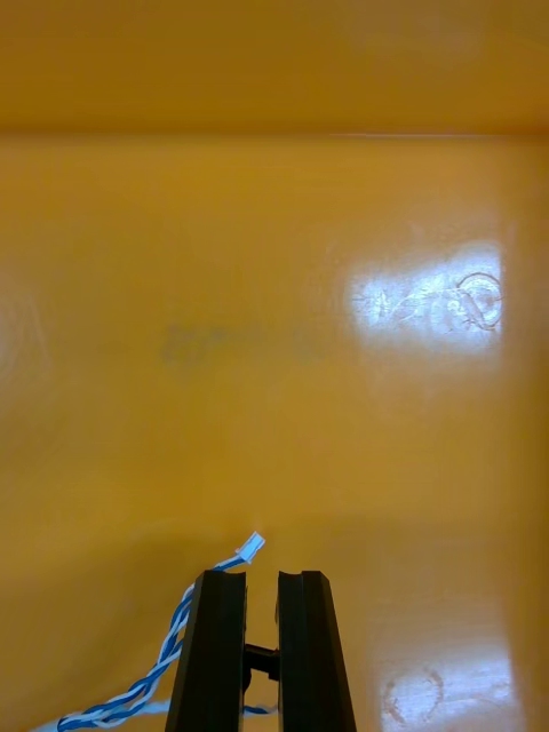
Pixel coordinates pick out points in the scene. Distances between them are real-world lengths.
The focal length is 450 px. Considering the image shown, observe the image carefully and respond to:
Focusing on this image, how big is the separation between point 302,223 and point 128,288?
58mm

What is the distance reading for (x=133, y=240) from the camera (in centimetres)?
13.7

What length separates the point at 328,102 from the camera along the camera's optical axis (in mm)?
132

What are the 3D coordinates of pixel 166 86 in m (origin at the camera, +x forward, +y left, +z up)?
(0.122, 0.027, 0.076)

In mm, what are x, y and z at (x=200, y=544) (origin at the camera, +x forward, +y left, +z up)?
(139, 20, -55)

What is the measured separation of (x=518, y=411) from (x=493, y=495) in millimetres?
30

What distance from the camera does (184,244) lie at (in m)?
0.138

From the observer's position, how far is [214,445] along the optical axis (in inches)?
5.50

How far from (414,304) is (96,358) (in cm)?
10.1

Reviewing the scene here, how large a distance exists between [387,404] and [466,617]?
0.253ft

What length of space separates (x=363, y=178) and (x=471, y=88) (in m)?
0.038

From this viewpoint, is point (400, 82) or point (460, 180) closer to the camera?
point (400, 82)

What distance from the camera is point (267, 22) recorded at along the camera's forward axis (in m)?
0.104

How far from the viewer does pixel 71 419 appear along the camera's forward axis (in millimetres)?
135

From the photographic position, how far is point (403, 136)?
146 millimetres

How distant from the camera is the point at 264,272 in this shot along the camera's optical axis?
5.55 inches

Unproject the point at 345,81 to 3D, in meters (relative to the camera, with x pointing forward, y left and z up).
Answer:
(0.124, -0.023, 0.079)

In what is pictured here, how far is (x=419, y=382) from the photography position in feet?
0.483

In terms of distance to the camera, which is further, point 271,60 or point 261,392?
point 261,392

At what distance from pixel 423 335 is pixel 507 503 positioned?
2.52 inches
